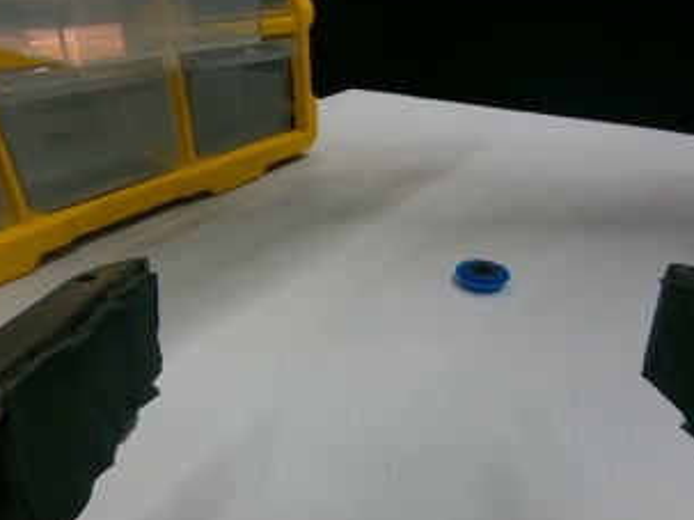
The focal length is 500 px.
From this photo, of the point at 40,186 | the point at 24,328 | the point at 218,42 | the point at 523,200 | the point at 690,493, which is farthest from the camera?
the point at 523,200

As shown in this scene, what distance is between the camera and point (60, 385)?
0.065 meters

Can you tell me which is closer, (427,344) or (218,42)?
(427,344)

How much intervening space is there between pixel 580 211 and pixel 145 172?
313 mm

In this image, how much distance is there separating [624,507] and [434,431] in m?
0.067

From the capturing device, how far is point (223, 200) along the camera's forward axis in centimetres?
38.4

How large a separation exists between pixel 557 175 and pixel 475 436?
303 millimetres

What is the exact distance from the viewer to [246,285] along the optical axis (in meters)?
0.279

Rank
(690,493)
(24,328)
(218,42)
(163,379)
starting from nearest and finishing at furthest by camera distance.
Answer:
(24,328)
(690,493)
(163,379)
(218,42)

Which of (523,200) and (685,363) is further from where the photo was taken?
(523,200)

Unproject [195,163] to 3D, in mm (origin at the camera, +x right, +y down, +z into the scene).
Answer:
(-114, -73, 377)

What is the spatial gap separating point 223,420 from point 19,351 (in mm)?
142

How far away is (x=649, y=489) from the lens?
0.547ft

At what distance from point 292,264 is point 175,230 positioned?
3.82 inches

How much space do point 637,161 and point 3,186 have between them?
0.493 metres

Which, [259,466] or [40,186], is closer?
[259,466]

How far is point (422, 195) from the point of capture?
0.386m

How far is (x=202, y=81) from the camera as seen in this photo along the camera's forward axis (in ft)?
1.190

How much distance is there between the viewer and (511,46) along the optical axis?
72.3cm

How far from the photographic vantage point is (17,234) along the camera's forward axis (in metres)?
0.283

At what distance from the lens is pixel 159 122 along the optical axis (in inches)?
13.69

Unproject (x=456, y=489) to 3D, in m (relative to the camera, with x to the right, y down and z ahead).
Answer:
(0.038, 0.078, 0.168)

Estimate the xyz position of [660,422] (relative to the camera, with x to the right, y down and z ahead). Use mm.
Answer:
(123, 64, 191)
